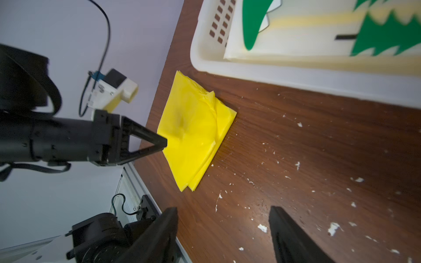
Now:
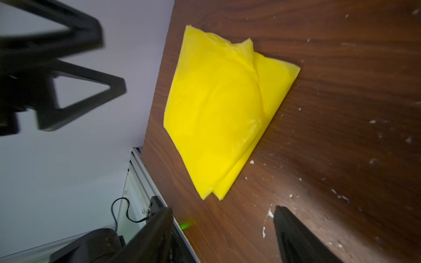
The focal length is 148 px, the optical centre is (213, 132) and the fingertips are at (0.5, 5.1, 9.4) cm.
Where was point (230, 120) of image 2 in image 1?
[200, 139]
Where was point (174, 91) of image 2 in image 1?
[165, 114]
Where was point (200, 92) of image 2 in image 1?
[183, 118]
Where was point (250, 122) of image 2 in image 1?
[210, 141]
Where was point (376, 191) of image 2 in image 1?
[263, 177]
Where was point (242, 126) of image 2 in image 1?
[206, 143]
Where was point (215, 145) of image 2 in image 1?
[191, 154]
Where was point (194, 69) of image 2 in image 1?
[180, 102]
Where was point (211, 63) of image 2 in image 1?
[191, 100]
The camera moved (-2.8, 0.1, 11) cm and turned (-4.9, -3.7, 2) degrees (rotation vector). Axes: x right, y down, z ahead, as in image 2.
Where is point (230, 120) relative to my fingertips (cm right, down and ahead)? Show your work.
Same point in image 1: (200, 139)
Lens distortion: small
Without the rotation = (200, 139) rotated by (4.9, 3.7, -2) degrees = (210, 127)
Disparity in x = 210 − 230 = -20 px
Pixels from centre = 210 − 213 = -3 px
Depth = (focal length × move right − pixels from centre × move ahead) / disparity = (148 × (-2.8) − (-3) × 11) / (-20) = (-414.4 − (-33)) / (-20) = -381.4 / (-20) = 19.1 cm
Right of the camera = (x − centre x) × depth / focal length = (230 − 213) × 19.1 / 148 = 2.2 cm
Down from the camera = (y − centre y) × depth / focal length = (120 − 132) × 19.1 / 148 = -1.5 cm
Offset = (right, down, depth) − fingertips = (2.2, -1.5, 19.1) − (0.5, 5.1, 9.4) = (1.7, -6.6, 9.7) cm
Would the fingertips close on that exact spot? no
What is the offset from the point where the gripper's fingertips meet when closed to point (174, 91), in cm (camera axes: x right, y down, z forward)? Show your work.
Same point in image 1: (165, 114)
Lens distortion: small, but non-square pixels can throw off triangulation
Depth by eye ≈ 29.1 cm
Right of the camera ≈ -7.8 cm
Down from the camera ≈ -7.4 cm
Offset = (right, down, depth) − fingertips = (-7.8, -7.4, 29.1) − (0.5, 5.1, 9.4) = (-8.3, -12.5, 19.7) cm
Would the fingertips close on that exact spot? no
